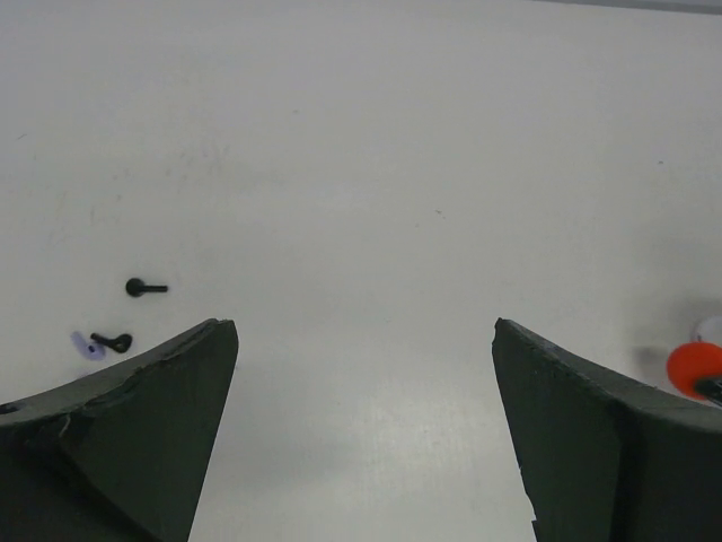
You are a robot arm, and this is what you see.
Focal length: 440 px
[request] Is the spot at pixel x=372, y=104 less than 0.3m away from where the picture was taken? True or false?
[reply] False
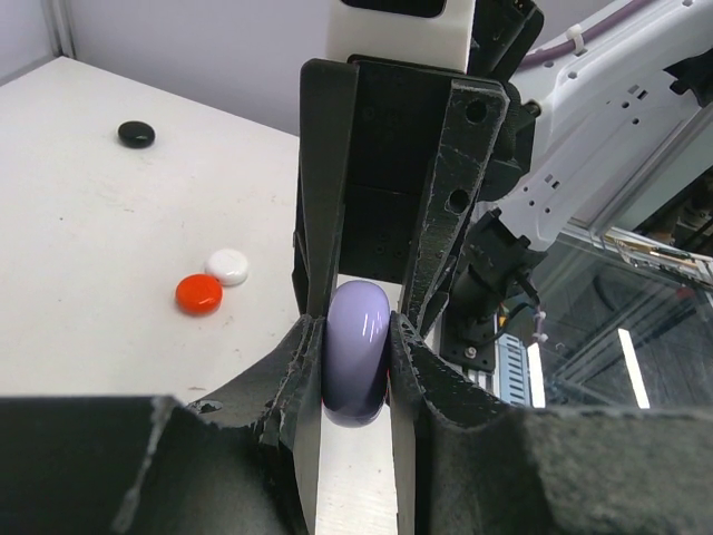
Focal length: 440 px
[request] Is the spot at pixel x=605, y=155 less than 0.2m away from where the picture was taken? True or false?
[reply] False
